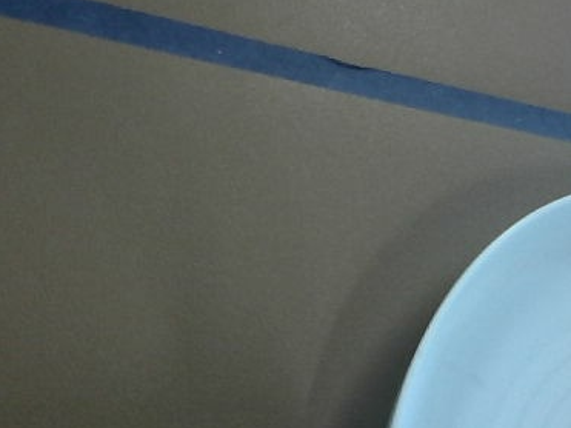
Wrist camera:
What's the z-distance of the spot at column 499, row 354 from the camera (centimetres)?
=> Around 19.0 centimetres.
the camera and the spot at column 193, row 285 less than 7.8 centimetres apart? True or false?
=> false
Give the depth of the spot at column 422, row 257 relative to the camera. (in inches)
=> About 7.7 inches from the camera.
